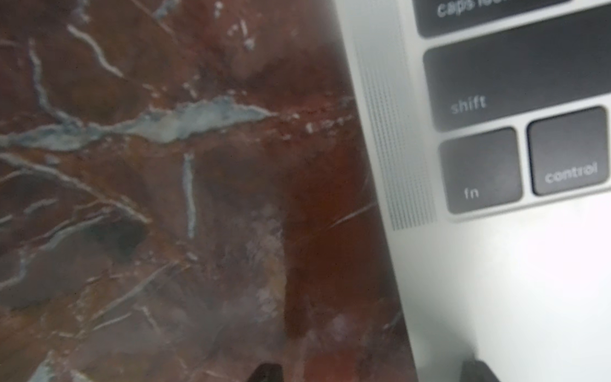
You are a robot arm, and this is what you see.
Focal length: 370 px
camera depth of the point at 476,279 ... 9.0 centimetres
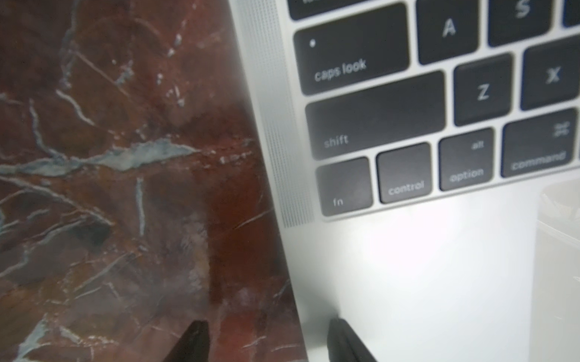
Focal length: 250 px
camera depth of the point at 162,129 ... 8.2 centimetres
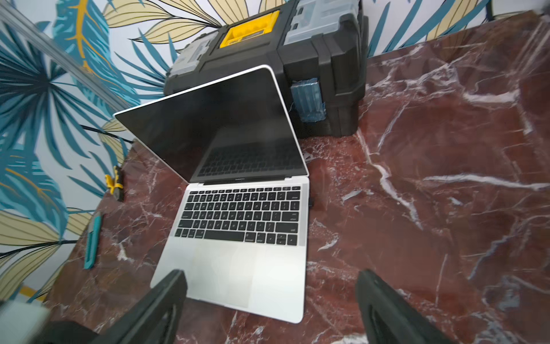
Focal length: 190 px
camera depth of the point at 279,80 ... 30.4 centimetres
